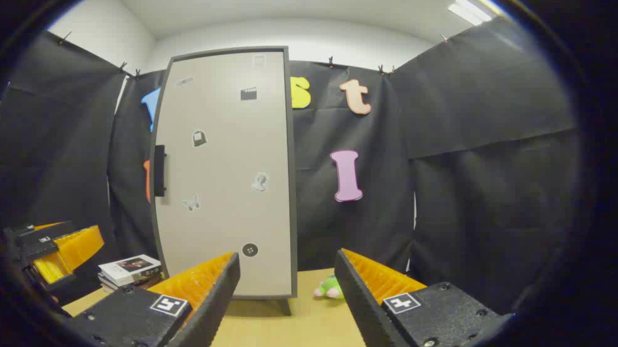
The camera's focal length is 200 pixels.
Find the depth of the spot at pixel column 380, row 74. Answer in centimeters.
127.7
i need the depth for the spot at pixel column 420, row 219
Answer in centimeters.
105.1
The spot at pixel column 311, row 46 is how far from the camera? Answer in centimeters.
125.5
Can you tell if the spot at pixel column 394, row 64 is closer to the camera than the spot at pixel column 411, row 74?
no
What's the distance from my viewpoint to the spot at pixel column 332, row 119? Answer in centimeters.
116.4
